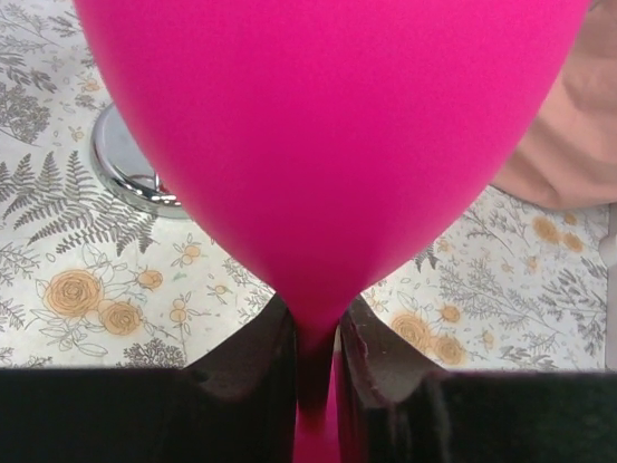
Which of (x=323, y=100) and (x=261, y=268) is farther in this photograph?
(x=261, y=268)

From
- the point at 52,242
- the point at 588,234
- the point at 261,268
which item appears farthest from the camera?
the point at 588,234

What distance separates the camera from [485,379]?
33mm

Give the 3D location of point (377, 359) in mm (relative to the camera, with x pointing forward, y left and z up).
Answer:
(85, -12, -23)

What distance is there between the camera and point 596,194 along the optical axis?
21.60 inches

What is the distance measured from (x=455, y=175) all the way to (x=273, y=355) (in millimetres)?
44

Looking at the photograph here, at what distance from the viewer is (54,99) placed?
1.516 feet

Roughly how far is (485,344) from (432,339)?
62 millimetres

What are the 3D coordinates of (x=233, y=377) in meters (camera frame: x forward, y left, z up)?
(0.076, 0.012, -0.023)

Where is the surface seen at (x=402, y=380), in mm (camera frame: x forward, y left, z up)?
(73, -14, -23)

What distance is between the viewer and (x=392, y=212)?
78 millimetres

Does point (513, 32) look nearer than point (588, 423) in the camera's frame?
No

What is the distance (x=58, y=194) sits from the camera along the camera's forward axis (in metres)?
0.41

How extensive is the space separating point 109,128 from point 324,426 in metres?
0.39

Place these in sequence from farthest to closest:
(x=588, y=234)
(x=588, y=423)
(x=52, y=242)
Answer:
1. (x=588, y=234)
2. (x=52, y=242)
3. (x=588, y=423)

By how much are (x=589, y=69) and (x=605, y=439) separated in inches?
22.26

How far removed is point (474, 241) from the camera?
54.1cm

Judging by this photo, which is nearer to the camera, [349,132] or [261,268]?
[349,132]

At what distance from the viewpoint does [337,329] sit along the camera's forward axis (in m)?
0.12

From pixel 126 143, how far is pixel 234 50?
1.343 feet

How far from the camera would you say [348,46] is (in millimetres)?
62

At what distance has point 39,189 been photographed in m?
0.41

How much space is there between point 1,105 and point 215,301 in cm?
26.7
